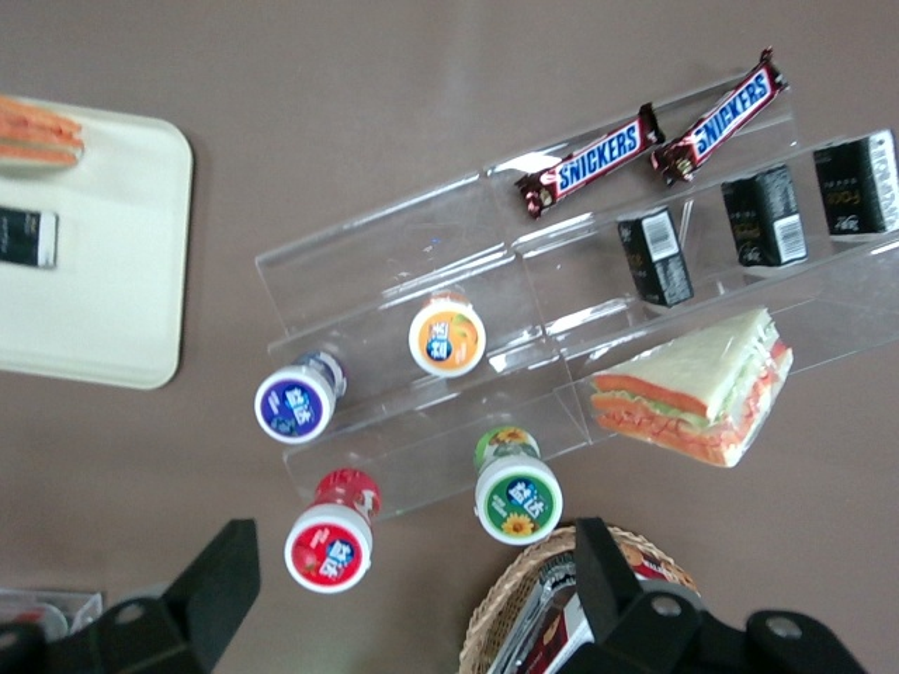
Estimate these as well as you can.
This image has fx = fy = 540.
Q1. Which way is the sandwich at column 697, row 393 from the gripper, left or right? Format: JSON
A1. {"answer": "right"}

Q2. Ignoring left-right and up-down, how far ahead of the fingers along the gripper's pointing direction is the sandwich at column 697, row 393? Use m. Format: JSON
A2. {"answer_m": 0.165}

